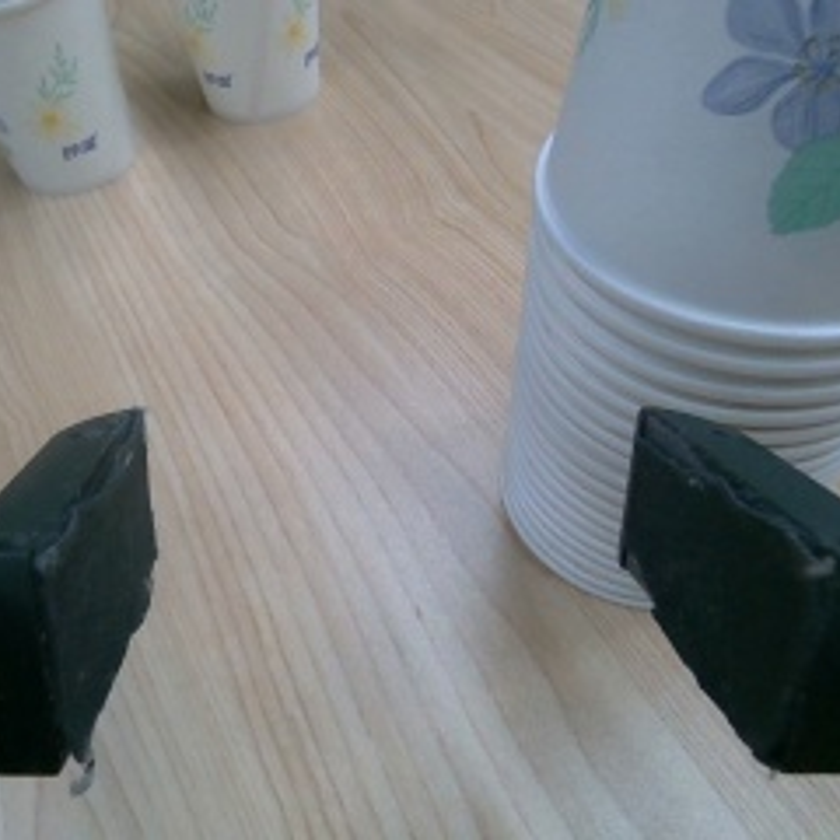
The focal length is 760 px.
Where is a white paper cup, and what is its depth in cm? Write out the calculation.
Position in the image: (250, 36)
Edges: (194, 61), (316, 61)
Span in pixels = 316 − 194 = 122 px
Real span ≈ 5.2 cm
Depth = focal length × real span / span in pixels = 760 × 5.2 / 122 = 32.4 cm
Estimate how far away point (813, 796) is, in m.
0.156
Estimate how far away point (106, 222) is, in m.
0.305
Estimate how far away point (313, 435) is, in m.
0.228
